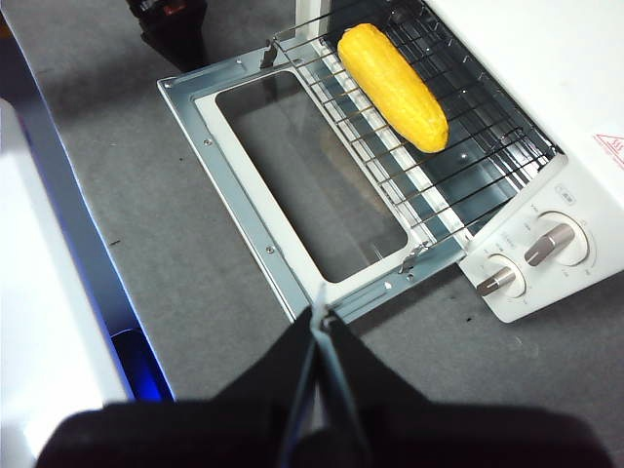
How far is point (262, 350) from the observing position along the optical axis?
0.38 meters

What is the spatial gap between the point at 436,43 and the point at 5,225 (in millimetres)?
465

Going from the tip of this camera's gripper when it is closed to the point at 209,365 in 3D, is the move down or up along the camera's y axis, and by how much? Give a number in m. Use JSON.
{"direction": "down", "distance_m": 0.085}

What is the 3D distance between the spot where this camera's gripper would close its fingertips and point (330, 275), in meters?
0.28

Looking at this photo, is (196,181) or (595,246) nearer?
(595,246)

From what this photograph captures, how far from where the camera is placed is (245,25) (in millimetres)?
525

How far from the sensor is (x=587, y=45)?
0.880 feet

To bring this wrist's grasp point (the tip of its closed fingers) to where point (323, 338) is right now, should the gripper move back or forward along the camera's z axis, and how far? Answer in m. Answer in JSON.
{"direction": "back", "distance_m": 0.027}

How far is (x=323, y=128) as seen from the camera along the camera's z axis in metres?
0.48

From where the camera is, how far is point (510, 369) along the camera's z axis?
0.39 m

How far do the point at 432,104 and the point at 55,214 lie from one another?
1.157 feet

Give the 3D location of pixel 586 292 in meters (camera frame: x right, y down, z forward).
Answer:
(0.257, 0.058, 0.426)

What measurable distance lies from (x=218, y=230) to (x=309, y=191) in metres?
0.10

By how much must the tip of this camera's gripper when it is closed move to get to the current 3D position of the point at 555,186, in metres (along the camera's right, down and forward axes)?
(0.138, -0.053, 0.125)

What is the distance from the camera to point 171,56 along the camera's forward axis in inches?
18.14

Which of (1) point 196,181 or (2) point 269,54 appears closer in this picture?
(1) point 196,181

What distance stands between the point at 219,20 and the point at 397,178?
0.30 metres

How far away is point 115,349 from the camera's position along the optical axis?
367 millimetres

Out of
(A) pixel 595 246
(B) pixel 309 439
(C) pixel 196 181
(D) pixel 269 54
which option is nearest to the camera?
(B) pixel 309 439

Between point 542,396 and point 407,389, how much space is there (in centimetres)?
36.5

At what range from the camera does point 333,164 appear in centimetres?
45.9

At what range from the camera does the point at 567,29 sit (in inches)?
10.72

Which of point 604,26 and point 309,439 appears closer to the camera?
point 309,439

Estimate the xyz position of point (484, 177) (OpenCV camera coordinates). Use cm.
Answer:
(17.1, -5.7, 46.0)

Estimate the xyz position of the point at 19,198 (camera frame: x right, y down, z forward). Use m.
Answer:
(-0.281, -0.032, 0.414)

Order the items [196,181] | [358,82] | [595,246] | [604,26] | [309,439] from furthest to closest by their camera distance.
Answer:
[196,181] → [358,82] → [604,26] → [595,246] → [309,439]

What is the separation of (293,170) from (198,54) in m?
0.17
